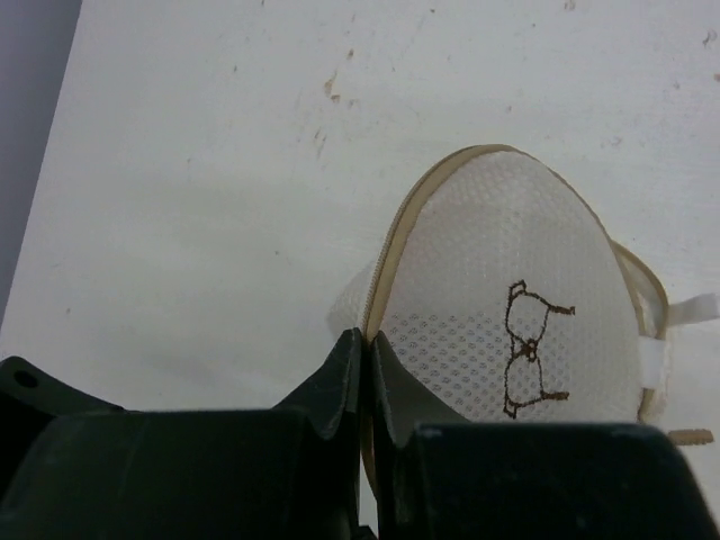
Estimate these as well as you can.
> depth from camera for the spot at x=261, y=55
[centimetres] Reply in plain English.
From the viewpoint of this photo, the spot at x=261, y=55 is 37 cm away.
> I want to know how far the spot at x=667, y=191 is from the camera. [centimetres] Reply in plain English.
The estimated depth of the spot at x=667, y=191 from the camera is 28 cm.
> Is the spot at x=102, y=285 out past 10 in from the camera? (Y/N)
Y
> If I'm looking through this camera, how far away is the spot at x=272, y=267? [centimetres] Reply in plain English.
From the lens, the spot at x=272, y=267 is about 35 cm away.
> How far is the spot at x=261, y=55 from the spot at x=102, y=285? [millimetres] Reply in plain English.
The distance of the spot at x=261, y=55 from the spot at x=102, y=285 is about 249 mm.
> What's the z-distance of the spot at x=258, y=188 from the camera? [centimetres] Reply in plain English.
Relative to the camera, the spot at x=258, y=188 sits at a depth of 36 cm.
